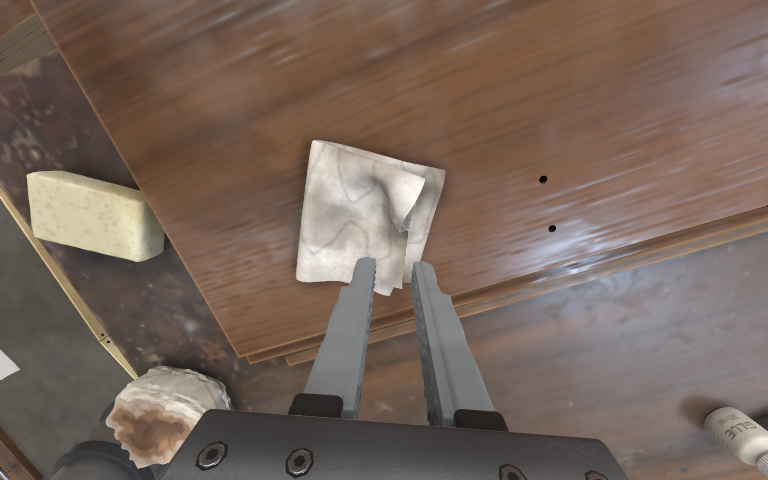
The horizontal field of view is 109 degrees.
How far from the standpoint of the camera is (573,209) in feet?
0.61

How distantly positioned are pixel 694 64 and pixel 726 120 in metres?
0.04

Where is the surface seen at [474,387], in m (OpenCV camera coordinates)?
(0.026, 0.042, 0.078)

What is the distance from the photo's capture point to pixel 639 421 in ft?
0.97

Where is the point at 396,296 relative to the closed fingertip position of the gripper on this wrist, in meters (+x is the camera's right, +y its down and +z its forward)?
(0.004, 0.023, 0.041)

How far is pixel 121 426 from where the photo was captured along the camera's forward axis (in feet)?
0.85

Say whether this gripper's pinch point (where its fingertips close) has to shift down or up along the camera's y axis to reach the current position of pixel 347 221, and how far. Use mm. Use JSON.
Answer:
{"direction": "up", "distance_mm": 32}

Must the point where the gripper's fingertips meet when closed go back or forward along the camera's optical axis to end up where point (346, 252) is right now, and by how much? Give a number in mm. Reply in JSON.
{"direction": "forward", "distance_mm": 28}

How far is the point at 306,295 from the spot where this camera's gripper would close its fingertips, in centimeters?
8.1

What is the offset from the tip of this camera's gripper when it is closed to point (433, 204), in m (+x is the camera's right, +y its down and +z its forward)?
(0.027, -0.043, 0.016)

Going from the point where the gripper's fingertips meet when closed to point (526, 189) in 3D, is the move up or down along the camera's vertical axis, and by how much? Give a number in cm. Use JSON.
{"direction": "up", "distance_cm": 5.3}

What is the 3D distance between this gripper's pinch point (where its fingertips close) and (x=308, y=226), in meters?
0.06

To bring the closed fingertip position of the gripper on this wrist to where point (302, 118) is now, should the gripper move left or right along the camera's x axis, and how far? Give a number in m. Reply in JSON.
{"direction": "left", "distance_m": 0.057}

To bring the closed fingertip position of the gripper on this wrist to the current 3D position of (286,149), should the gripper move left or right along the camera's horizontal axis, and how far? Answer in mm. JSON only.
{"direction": "left", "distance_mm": 69}

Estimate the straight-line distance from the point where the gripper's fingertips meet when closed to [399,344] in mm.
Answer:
140

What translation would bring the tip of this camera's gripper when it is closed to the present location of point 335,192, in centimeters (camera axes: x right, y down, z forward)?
(-3.6, -4.9, 0.3)

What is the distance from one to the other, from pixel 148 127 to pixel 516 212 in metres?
0.25

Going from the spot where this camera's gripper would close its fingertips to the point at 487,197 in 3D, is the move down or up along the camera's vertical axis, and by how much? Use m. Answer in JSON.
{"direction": "up", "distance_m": 0.048}

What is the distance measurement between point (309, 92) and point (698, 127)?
0.785ft

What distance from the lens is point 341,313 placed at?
107 millimetres
